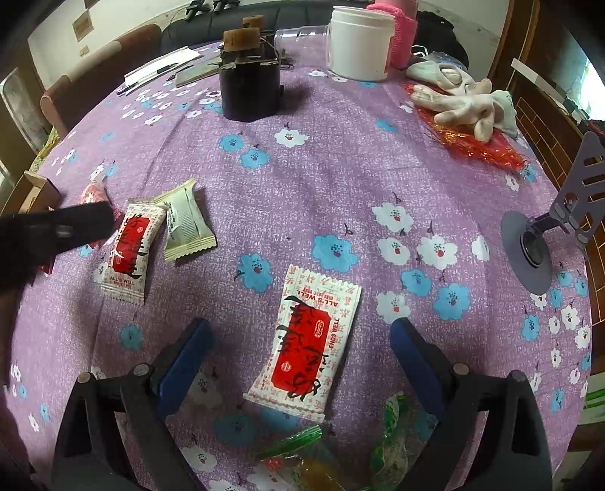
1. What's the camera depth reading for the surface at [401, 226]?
139 mm.
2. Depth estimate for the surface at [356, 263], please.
129 mm.
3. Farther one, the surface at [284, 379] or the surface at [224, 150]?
The surface at [224, 150].
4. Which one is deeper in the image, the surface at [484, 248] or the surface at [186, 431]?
The surface at [484, 248].
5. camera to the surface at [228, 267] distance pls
128 mm.
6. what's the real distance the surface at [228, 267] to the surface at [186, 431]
100 mm.
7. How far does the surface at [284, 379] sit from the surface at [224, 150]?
170 mm.
